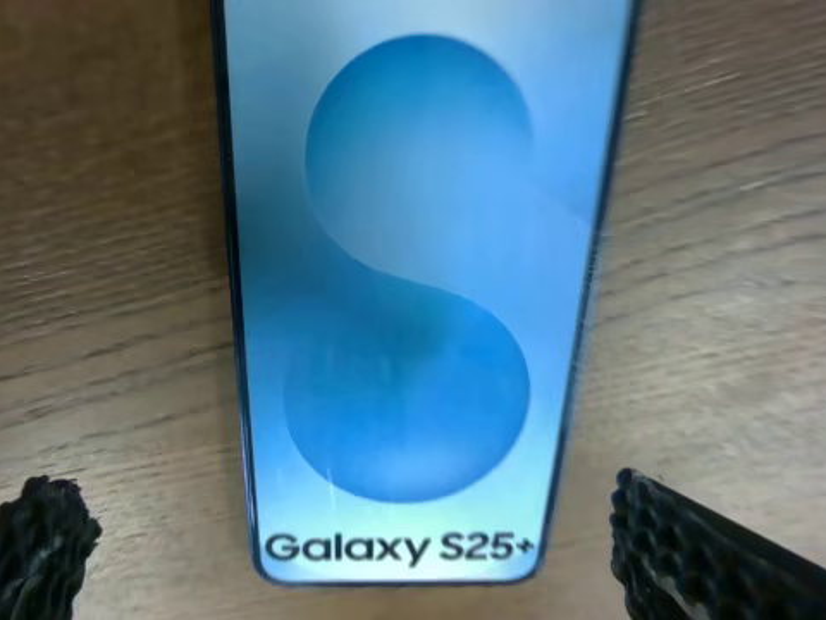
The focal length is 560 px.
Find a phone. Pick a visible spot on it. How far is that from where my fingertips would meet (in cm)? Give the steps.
Where the fingertips would meet: at (349, 509), depth ≈ 9.5 cm
Phone: at (420, 111), depth ≈ 10.0 cm
Ahead = object depth − fingertip depth = 10.0 − 9.5 = 0.5 cm
Right of the fingertips ≈ 1.3 cm
Down from the fingertips ≈ -7.0 cm
Straight-line distance = √(ahead² + right² + down²) = √(0.5² + 1.3² + (-7.0)²) = 7.1 cm
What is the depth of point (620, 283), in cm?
12.4
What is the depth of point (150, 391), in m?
0.13
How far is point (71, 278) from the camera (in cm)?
12.0
